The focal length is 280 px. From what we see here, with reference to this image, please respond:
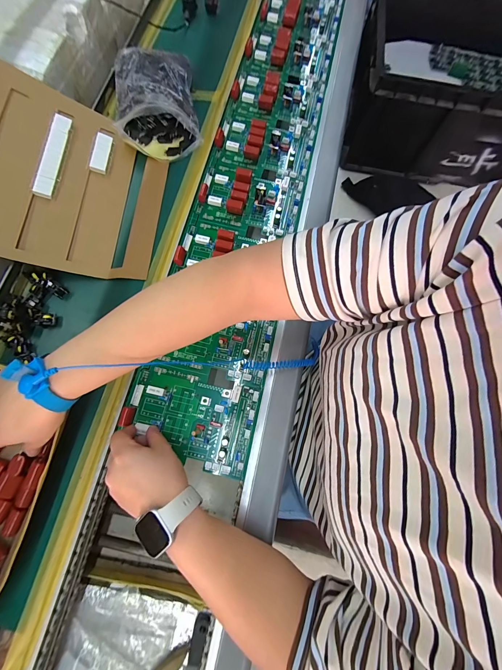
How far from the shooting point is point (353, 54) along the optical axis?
56.0 cm

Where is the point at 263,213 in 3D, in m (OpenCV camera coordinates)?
(0.020, -0.199, 0.458)

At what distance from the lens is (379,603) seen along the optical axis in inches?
8.58

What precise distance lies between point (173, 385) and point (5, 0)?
0.686m

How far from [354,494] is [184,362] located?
0.848 ft

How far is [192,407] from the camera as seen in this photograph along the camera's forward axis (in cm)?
37.8

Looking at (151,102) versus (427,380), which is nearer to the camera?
(427,380)

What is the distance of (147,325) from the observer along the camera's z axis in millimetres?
251

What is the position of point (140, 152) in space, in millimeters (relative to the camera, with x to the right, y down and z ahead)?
(-182, -300, 458)

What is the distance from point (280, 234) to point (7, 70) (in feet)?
1.514

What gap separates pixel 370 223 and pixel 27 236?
0.438 metres

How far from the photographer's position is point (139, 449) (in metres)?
0.297

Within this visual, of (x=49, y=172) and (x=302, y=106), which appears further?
(x=302, y=106)

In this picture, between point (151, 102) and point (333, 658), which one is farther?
point (151, 102)

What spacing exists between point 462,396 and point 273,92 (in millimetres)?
593

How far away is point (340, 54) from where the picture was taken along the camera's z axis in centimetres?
53.0

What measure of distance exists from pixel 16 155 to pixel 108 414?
424 millimetres

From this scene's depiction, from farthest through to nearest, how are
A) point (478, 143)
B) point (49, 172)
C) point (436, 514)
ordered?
point (478, 143) → point (49, 172) → point (436, 514)

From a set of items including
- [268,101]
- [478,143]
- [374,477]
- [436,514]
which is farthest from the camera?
[478,143]

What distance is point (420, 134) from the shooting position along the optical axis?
0.658 metres

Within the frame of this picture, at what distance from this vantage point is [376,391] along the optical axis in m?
0.239

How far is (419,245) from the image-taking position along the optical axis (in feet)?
0.678

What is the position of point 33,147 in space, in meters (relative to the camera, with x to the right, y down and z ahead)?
(-0.336, -0.290, 0.431)
